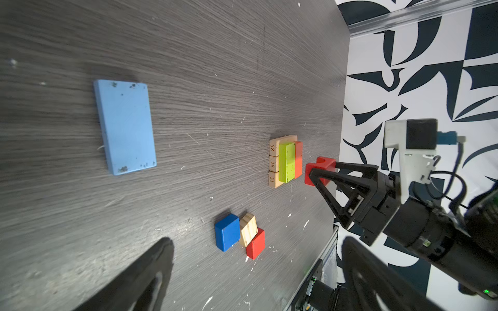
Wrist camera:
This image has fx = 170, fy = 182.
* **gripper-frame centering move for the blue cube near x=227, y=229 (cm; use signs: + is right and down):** (-3.2, 8.8)
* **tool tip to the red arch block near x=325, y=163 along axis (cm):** 16.5
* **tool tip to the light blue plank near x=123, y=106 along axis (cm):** 5.9
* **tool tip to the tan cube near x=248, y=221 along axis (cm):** 11.3
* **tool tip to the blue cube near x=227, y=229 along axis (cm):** 8.5
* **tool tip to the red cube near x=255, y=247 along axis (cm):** 10.9
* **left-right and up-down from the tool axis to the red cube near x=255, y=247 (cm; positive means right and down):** (0.2, 15.4)
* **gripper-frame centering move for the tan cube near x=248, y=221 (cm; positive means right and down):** (-0.8, 10.8)
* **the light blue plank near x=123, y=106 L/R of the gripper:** left
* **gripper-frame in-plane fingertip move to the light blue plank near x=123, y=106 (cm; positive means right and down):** (-9.0, -5.8)
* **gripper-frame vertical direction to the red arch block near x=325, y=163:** down
